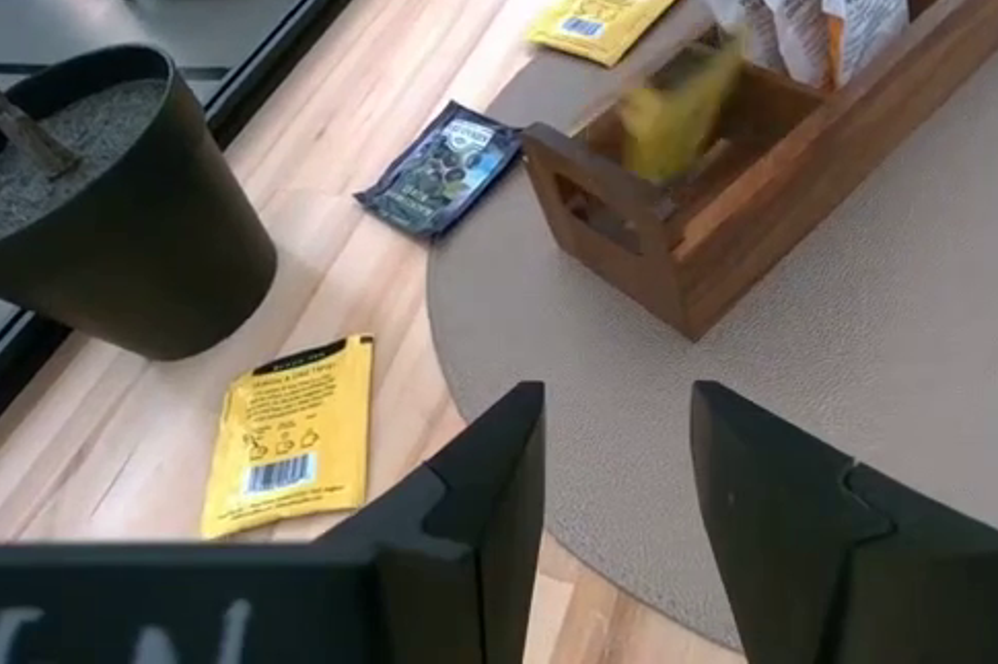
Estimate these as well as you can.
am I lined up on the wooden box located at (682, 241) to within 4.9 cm Yes.
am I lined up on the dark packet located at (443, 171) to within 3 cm No.
